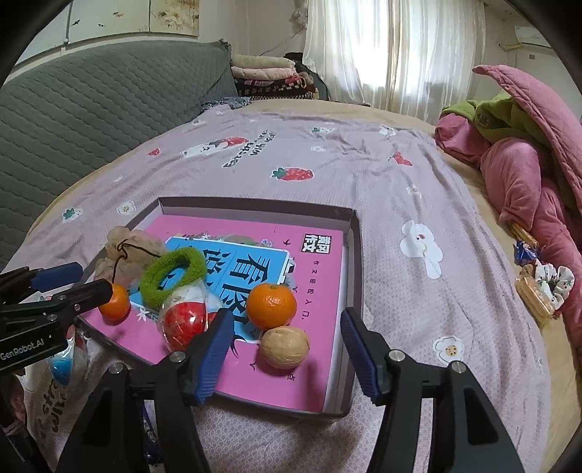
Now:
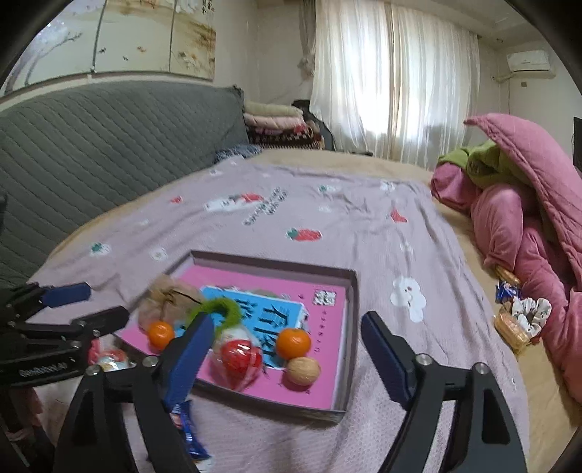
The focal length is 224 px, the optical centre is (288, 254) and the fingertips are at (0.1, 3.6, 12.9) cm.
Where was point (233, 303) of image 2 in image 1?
[198, 254]
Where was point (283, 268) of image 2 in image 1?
[266, 209]
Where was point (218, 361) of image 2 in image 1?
[161, 336]
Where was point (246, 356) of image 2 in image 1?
[195, 326]
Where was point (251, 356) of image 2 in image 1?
[201, 325]
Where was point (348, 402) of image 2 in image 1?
[352, 392]
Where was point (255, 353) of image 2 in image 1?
[207, 322]
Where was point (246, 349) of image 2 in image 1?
[194, 316]
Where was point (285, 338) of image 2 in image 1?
[258, 298]
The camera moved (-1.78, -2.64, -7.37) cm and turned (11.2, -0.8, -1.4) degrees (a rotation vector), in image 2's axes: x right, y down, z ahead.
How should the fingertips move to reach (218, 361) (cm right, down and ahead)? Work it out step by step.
Same point in image 1: (161, 336)
Lens distortion: too large to triangulate
Depth by eye: about 19.2 cm
Right of the camera: about -6.9 cm
Down from the camera: about 10.4 cm
From the fingertips = (right, down, depth) - fingertips = (-6.9, 10.4, 19.2) - (0.1, 3.6, 12.9) = (-7.0, 6.8, 6.3) cm
Between the fingers? no
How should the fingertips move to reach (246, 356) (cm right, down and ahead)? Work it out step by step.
Same point in image 1: (195, 326)
Lens distortion: large, but it has little effect on this depth
Without the rotation = (195, 326) rotated by (-11.2, 0.8, 1.4) degrees = (188, 375)
Shift in x = 188 - 246 = -58 px
Pixels from centre = 188 - 288 = -100 px
Depth = (focal length * move right - pixels from centre * move ahead) / shift = (224 * (-1.78) - (-100) * (-7.37)) / (-58) = (-398.72 - 737) / (-58) = -1135.72 / (-58) = 19.6 cm
Right of the camera: about -4.1 cm
Down from the camera: about 9.8 cm
From the fingertips = (right, down, depth) - fingertips = (-4.1, 9.8, 19.6) - (0.1, 3.6, 12.9) = (-4.2, 6.2, 6.7) cm
Between the fingers? no
